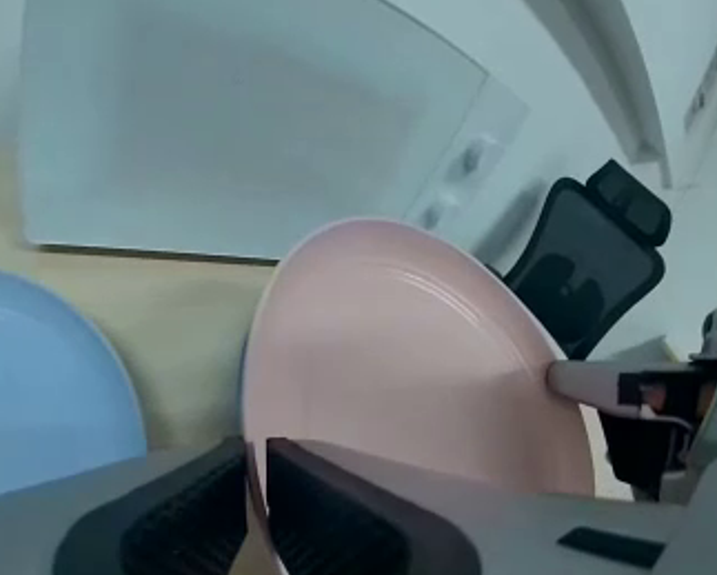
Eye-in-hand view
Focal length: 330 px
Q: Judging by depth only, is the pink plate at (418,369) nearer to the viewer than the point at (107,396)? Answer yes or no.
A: No.
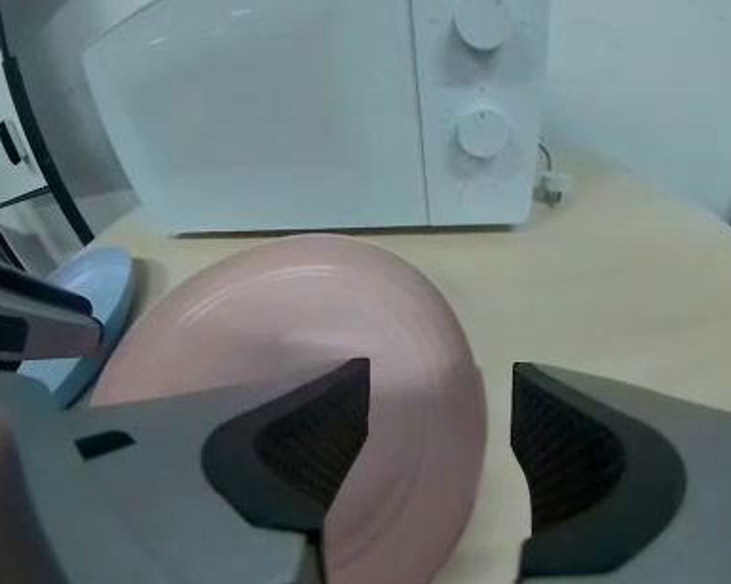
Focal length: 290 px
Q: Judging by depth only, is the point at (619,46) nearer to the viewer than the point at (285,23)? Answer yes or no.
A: No.
